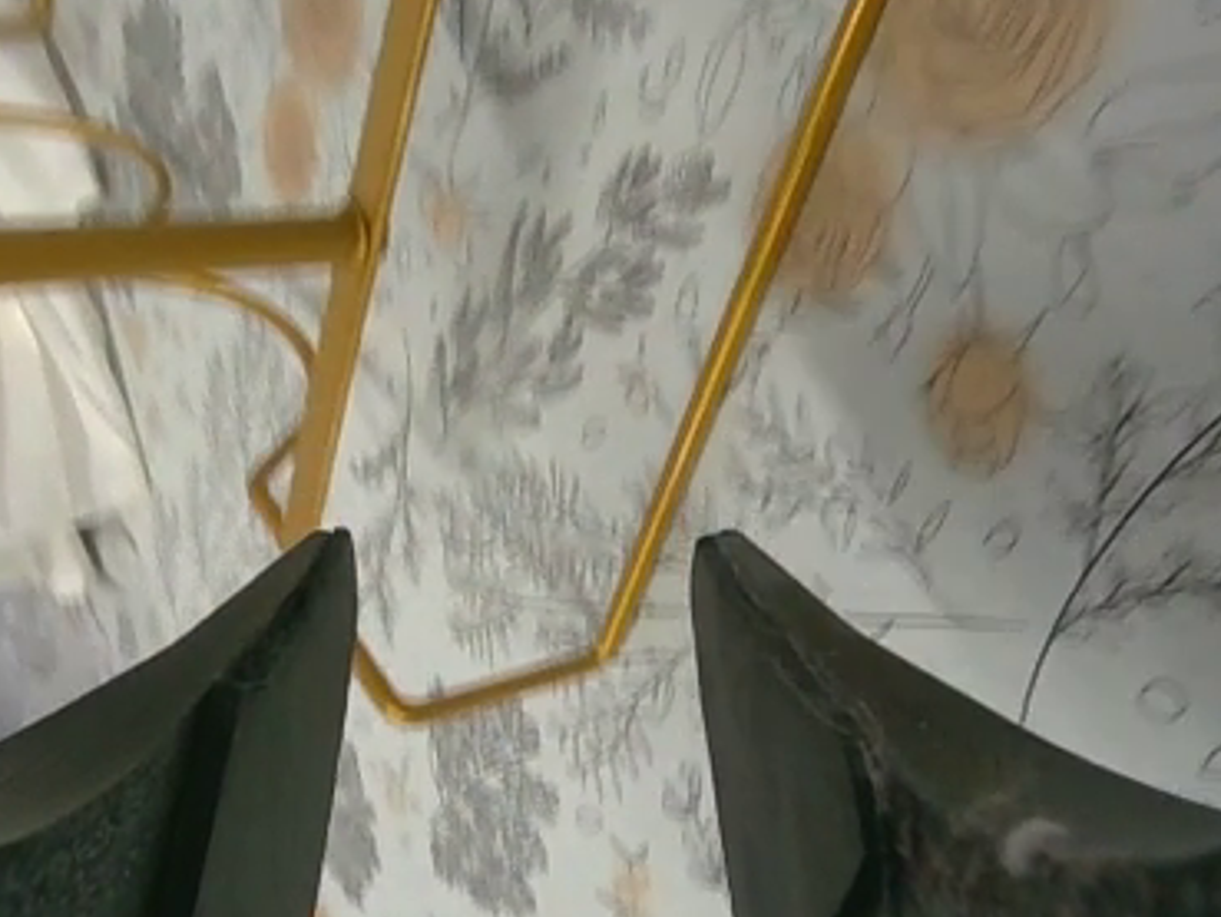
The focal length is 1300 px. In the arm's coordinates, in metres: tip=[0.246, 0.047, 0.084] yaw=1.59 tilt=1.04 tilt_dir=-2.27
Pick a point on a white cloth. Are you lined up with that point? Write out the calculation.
White cloth: pixel (1, 388)
Going straight down, the gripper lands at: (943, 433)
Error right in the picture ≈ -0.366 m
Error up in the picture ≈ -0.064 m (measured parallel to the ground, though from here the point appears above the landing spot)
Picture right, in the arm's axes = (cos(yaw), sin(yaw)) = (cos(1.59), sin(1.59)) = (-0.019, 1.000)
Picture up, in the arm's axes = (-sin(yaw), cos(yaw)) = (-1.000, -0.019)
Move = error right × picture right + error up × picture up = -0.366 × (-0.019, 1.000) + (-0.064) × (-1.000, -0.019) = (0.071, -0.365) m
New position = tip + move = (0.246, 0.047) + (0.071, -0.365) = (0.317, -0.318) m
Distance to move = √(0.071² + (-0.365)²) = 0.372 m
Lined up (within 0.02 m)? 0.372 ≥ 0.02, so no
